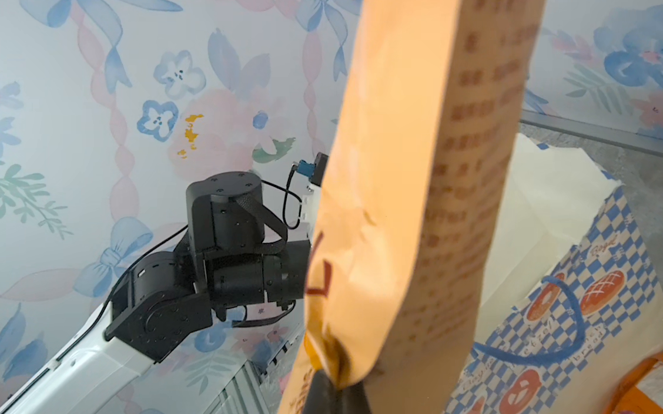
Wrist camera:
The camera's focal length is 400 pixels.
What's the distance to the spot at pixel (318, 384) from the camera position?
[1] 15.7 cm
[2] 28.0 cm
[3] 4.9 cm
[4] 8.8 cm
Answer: 4
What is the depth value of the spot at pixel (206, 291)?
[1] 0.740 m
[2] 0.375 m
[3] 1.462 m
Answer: 2
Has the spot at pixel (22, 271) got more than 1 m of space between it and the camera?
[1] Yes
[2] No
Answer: 2
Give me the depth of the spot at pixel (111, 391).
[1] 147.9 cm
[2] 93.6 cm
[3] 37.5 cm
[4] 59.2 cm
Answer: 3
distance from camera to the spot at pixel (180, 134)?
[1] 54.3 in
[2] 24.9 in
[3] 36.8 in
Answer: 2
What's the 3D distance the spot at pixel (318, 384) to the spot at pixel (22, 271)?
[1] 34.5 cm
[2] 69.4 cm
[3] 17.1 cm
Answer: 2
